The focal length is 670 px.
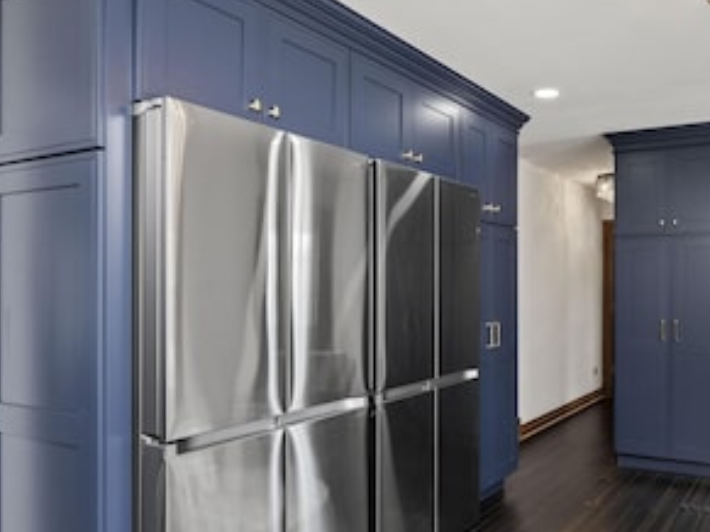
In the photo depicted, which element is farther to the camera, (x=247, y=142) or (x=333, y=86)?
(x=333, y=86)

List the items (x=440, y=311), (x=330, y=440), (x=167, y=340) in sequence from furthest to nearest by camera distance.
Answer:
(x=440, y=311) → (x=330, y=440) → (x=167, y=340)

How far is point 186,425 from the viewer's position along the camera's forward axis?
214 cm

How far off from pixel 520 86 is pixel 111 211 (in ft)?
8.65

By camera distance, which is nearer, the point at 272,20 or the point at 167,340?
the point at 167,340

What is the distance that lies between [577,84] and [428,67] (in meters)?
0.97

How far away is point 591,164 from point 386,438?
4.32 m

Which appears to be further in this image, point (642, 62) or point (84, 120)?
point (642, 62)

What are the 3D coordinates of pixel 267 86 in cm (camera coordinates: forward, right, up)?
(264, -30, 68)

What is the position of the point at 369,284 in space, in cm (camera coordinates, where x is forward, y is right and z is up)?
(283, 9, -8)

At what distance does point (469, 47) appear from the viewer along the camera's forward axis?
334cm

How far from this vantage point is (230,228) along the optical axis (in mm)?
2258

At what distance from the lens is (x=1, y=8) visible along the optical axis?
8.07 ft

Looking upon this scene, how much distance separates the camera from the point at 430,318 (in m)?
3.21

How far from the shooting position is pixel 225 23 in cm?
250

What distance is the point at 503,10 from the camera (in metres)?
2.85

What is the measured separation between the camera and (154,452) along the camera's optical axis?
2126mm

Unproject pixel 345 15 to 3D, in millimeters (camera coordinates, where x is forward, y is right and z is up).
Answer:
(2906, -13, 1061)

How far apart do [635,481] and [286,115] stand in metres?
3.60

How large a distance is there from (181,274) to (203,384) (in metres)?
0.34

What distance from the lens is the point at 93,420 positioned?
2139 mm

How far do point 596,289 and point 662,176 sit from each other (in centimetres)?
307

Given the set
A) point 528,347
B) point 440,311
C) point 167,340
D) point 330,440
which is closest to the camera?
point 167,340
